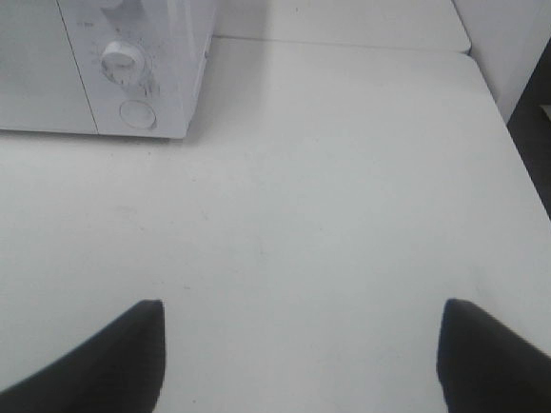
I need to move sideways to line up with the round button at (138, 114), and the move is 164 mm left.
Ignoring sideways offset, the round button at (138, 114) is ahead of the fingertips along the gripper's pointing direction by 401 mm.
